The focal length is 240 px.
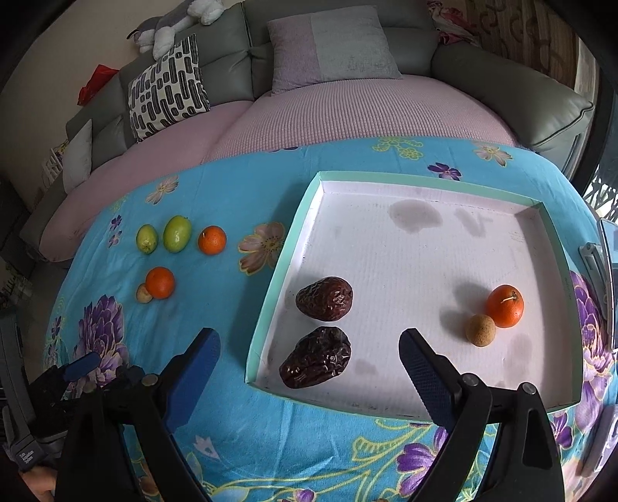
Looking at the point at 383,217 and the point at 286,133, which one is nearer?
the point at 383,217

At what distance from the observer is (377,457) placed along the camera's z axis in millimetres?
125

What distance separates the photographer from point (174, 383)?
0.220 feet

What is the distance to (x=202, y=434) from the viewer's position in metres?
0.154

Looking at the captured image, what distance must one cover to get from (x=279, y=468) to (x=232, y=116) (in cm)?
88.3

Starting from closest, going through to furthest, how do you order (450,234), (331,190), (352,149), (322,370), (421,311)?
1. (322,370)
2. (421,311)
3. (450,234)
4. (331,190)
5. (352,149)

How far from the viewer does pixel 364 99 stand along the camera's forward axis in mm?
423

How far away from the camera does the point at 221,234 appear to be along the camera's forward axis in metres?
0.259

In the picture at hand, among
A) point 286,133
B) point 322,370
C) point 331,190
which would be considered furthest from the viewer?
point 286,133

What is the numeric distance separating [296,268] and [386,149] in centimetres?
23.4

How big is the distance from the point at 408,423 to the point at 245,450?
129 mm

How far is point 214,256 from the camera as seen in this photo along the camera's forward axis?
0.871ft

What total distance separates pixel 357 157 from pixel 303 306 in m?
0.236

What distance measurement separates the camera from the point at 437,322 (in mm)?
169

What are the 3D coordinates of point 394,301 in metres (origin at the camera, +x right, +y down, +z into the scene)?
(0.073, 0.030, 0.187)

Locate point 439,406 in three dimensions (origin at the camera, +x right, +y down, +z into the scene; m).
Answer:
(0.048, 0.052, 0.066)

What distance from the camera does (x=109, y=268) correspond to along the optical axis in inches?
11.98

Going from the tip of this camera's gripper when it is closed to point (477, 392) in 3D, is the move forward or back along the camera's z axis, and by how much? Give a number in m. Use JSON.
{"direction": "back", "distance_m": 0.072}

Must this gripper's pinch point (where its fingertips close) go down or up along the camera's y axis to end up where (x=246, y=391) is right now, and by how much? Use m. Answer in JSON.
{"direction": "down", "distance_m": 0.068}

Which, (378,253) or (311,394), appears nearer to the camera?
(311,394)

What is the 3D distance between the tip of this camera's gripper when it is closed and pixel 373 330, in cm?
7.3

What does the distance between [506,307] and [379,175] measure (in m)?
0.184

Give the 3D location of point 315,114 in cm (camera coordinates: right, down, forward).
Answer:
(1.7, -31.5, 42.1)

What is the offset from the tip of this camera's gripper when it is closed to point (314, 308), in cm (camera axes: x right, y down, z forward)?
(0.4, -0.5, 4.7)

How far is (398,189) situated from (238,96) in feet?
2.857

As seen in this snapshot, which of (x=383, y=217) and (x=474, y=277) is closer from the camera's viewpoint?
(x=474, y=277)

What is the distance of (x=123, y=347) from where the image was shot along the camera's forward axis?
0.709 ft
